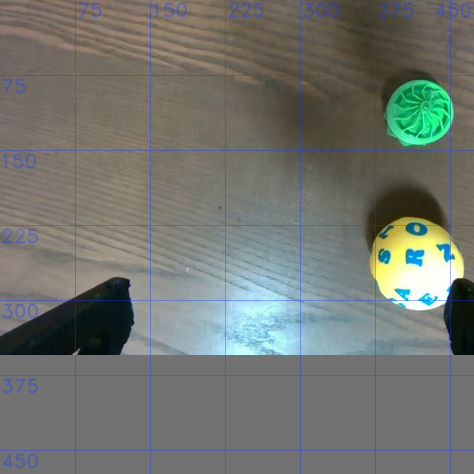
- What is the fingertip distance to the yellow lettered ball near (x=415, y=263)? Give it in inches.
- 6.0 inches.
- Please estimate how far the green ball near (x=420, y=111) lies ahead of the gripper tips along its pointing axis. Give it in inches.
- 7.2 inches.
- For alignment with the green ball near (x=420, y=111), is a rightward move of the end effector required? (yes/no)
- Yes.
